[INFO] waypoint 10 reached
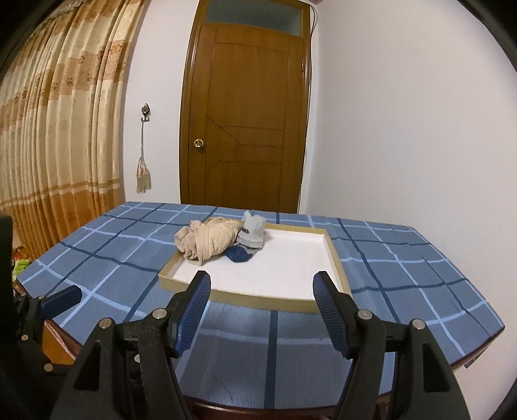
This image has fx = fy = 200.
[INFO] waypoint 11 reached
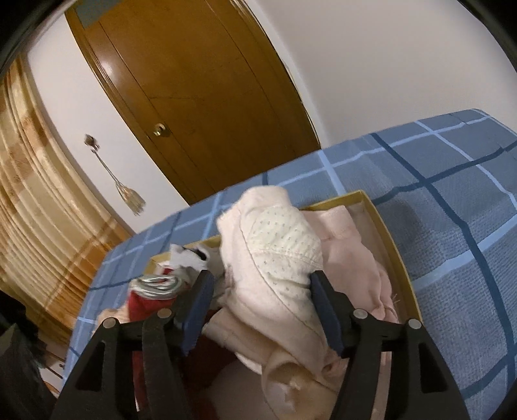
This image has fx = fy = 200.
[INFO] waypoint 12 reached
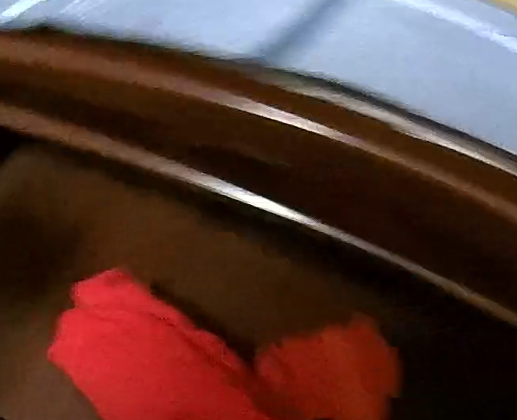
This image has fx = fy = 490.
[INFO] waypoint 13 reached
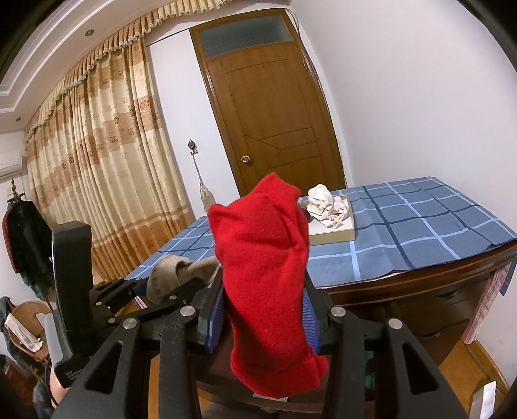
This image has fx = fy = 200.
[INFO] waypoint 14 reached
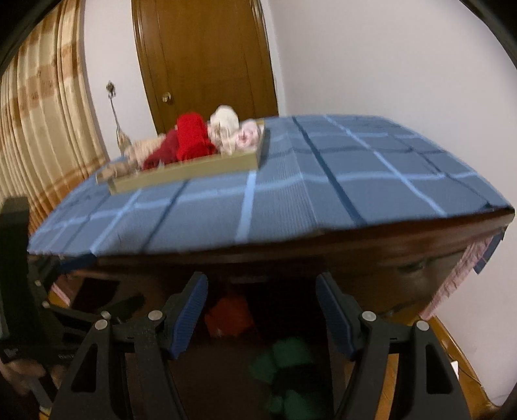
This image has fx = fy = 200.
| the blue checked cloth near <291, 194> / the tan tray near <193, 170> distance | 186 millimeters |
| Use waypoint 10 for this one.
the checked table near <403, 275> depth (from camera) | 350 millimeters |
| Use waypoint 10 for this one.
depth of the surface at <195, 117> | 1113 millimeters |
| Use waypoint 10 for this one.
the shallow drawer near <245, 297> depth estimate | 268 millimeters |
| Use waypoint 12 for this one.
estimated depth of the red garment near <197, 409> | 183 millimeters |
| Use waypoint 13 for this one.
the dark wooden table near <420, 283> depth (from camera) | 247 millimeters |
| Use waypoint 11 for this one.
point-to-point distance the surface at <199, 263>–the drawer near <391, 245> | 156 millimeters |
